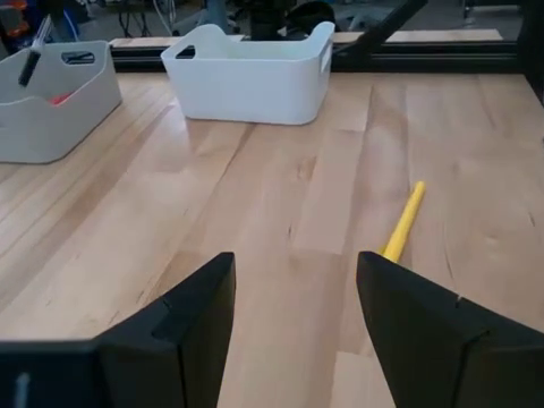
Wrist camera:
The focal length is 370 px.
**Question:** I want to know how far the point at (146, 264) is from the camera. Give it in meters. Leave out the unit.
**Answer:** 0.300

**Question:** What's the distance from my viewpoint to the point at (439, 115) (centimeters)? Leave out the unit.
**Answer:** 44.0

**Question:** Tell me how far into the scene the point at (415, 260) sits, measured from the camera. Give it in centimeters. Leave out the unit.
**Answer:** 28.0

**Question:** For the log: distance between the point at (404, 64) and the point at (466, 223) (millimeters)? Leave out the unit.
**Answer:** 318

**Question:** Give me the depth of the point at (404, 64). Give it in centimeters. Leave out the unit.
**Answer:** 53.3

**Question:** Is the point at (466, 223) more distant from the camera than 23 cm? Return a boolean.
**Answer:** true

